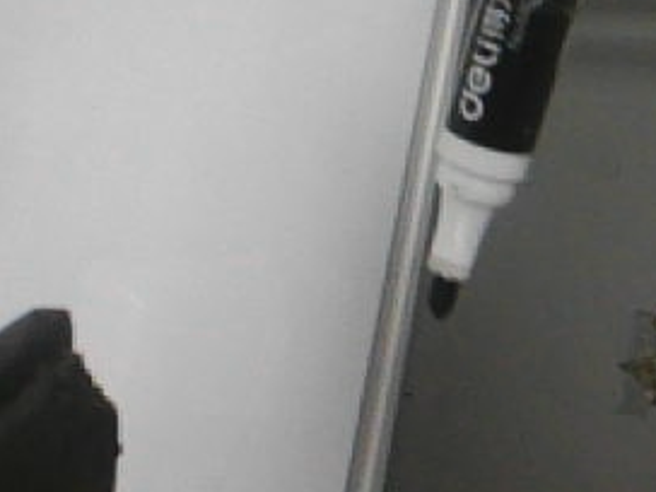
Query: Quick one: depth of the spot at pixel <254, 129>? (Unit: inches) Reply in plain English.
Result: It's 17.0 inches away.
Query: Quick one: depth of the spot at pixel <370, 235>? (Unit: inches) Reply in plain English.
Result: It's 18.5 inches away.
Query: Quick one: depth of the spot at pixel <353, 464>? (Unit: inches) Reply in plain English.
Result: It's 17.7 inches away.
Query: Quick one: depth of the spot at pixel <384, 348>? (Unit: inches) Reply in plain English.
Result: It's 18.4 inches away.
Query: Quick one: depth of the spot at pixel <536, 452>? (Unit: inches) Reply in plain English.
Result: It's 42.1 inches away.
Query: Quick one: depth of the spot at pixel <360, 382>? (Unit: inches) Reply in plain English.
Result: It's 18.1 inches away.
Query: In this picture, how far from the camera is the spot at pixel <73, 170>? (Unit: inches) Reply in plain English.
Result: 15.1 inches from the camera.
